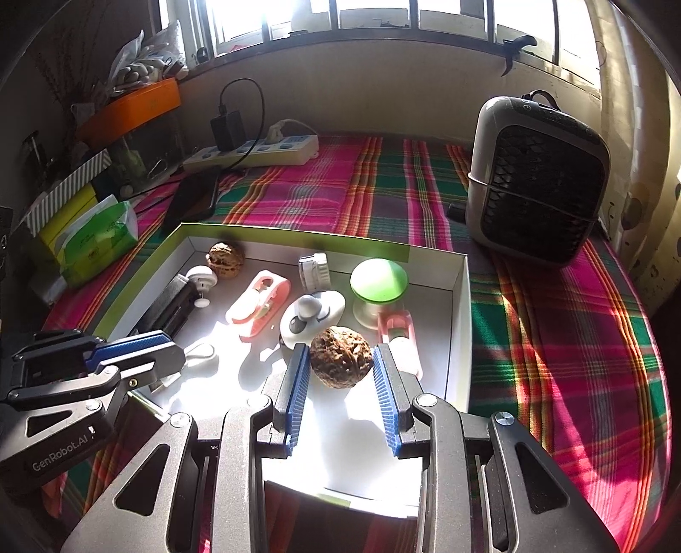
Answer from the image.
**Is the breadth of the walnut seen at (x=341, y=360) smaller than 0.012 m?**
no

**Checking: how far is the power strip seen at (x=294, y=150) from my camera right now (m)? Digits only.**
0.334

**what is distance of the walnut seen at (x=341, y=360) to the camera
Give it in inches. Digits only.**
4.3

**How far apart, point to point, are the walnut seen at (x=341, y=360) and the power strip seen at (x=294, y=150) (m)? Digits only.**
0.323

